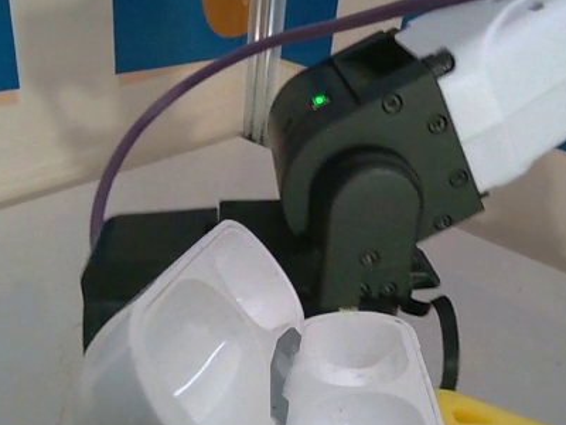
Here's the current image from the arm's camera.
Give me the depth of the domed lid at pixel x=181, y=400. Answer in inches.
around 2.2 in

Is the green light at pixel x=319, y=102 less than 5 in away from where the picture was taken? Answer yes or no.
no

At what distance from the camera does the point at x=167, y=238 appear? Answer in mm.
around 220 mm

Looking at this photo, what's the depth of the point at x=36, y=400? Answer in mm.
around 436 mm

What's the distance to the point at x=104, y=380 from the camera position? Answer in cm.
around 5.5 cm

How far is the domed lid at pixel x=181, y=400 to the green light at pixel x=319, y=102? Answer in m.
around 0.151 m

